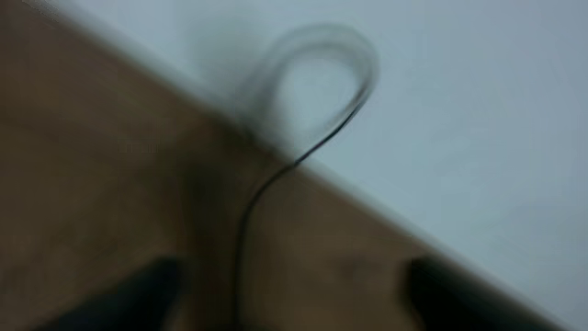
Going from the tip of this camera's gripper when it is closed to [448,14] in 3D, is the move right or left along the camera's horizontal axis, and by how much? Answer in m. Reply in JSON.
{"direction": "right", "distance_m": 0.116}

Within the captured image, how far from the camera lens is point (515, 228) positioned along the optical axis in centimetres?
36.0

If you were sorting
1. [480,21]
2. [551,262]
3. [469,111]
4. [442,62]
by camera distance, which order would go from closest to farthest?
1. [480,21]
2. [442,62]
3. [469,111]
4. [551,262]

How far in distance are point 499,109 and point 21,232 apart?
0.423 metres

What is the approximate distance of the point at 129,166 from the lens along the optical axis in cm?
30.6

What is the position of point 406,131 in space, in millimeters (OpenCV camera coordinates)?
(116, -36, 312)

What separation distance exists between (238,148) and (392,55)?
0.676ft

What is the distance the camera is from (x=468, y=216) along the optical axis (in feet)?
1.225

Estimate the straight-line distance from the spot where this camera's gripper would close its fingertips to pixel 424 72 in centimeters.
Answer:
23.1

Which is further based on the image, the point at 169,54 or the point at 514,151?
the point at 169,54

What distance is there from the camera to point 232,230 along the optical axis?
1.069 feet

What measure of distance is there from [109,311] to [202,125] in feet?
1.050

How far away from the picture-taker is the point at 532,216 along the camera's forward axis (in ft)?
1.103

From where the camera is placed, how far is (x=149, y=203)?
300 mm

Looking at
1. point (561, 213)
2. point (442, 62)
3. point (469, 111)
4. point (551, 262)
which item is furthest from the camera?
point (551, 262)

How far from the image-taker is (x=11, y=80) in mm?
291

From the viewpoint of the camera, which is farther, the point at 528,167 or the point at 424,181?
the point at 424,181

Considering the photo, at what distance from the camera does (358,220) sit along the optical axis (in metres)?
0.407

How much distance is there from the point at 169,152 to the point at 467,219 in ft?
1.219

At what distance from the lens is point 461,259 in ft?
1.465

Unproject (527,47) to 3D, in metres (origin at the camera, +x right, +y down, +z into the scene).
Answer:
(0.173, -0.089, 0.221)

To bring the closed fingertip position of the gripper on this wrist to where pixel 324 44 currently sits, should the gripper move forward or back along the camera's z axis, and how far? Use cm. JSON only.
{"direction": "forward", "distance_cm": 17.8}

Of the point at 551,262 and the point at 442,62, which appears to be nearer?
the point at 442,62

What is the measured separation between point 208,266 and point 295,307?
10.4 centimetres

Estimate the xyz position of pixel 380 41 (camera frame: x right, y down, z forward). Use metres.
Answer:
(0.072, -0.106, 0.254)

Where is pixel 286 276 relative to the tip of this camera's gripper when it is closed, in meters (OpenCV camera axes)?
(-0.010, 0.088, 0.236)

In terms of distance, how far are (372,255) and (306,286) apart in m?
0.108
